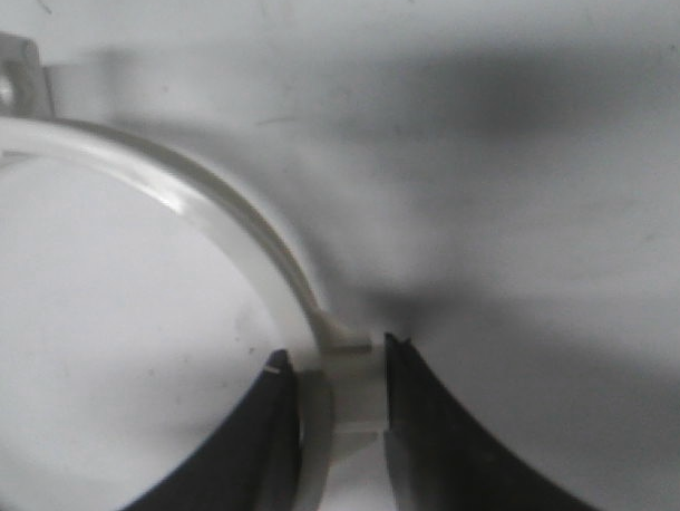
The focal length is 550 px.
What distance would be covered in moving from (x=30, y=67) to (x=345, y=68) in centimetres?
6.9

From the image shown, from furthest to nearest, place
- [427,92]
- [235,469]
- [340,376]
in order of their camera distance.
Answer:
[427,92], [340,376], [235,469]

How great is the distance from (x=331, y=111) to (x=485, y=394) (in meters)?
0.083

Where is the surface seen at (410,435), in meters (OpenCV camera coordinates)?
(0.011, 0.029, 0.089)

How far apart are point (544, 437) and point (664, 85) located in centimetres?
9.1

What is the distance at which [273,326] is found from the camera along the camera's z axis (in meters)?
0.145

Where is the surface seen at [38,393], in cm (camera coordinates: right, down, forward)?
(-8.3, 3.8, 15.3)

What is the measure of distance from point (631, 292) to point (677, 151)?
3.5 centimetres

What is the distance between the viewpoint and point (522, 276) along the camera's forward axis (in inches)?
5.45

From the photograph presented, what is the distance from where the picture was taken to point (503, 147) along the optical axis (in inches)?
5.25

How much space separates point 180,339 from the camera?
0.484 feet

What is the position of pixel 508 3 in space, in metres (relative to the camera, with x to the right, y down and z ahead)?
(0.039, -0.058, 0.127)

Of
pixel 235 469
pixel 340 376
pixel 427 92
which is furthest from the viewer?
pixel 427 92

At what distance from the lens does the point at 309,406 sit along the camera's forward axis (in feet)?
0.353

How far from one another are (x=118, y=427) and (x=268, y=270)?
8.1cm

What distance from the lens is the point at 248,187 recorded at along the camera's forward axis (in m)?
0.139

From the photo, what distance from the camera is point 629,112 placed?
0.130m

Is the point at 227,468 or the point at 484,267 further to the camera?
the point at 484,267

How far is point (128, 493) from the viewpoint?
15.6cm

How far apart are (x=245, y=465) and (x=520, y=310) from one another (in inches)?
3.51

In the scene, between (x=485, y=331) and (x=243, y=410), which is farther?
(x=485, y=331)

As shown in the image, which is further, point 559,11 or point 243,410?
point 559,11

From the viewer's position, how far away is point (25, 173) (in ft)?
0.465
